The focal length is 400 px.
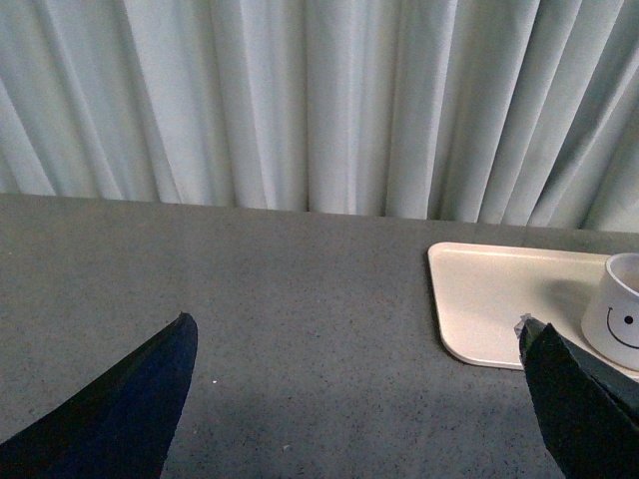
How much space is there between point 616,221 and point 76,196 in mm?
942

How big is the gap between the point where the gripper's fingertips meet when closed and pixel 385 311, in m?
0.378

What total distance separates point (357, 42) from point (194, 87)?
25.8 centimetres

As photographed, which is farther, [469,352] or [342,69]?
[342,69]

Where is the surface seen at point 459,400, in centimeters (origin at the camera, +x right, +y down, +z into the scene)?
(12.9, 14.2, 36.3)

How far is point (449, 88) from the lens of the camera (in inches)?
22.12

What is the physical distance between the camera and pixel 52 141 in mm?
673

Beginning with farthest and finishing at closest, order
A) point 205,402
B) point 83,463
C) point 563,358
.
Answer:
1. point 205,402
2. point 563,358
3. point 83,463

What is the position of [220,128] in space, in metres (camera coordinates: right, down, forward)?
(-0.160, -0.189, 0.642)

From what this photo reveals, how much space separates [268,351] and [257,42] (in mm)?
412

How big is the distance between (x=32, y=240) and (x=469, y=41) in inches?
27.11

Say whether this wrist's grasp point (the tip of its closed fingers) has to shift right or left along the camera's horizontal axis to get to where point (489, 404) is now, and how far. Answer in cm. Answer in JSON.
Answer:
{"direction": "right", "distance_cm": 14.6}

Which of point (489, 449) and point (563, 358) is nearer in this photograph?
point (563, 358)

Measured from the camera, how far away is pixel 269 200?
683mm

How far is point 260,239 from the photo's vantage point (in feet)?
2.018

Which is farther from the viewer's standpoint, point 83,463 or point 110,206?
point 110,206

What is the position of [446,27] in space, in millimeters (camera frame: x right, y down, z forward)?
(159, -272, 492)

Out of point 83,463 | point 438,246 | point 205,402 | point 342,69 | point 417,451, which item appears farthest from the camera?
point 438,246

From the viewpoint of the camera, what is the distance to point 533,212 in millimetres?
645

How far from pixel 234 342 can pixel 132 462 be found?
355 millimetres

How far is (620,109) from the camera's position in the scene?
0.540 meters

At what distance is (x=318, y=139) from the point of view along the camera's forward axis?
2.005 ft

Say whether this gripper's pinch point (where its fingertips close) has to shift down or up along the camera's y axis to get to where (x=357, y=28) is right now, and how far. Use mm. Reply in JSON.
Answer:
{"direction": "up", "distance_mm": 306}

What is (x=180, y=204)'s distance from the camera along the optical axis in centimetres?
72.0

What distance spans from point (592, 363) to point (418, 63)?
0.526 m

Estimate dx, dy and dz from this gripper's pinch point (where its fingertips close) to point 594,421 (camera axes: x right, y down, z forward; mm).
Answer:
(43, 12, -27)

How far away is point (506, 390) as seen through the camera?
373 mm
